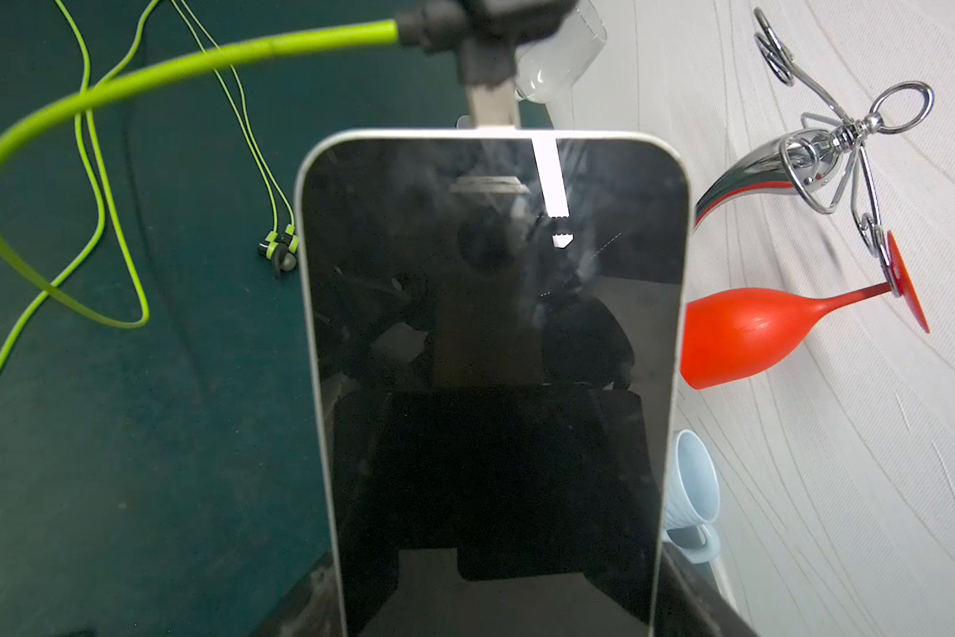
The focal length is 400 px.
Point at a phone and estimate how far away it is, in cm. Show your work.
Position in the image: (493, 251)
Opposite edges: (318, 418), (670, 416)
Size in the image = √((670 - 318)² + (418 - 416)²) = 352 px
True size ≈ 7.0 cm
Depth = focal length · true size / size in the image = 400 · 7.0 / 352 = 8.0 cm
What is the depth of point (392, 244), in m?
0.073
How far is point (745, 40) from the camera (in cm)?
51.0
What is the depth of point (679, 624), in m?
0.082
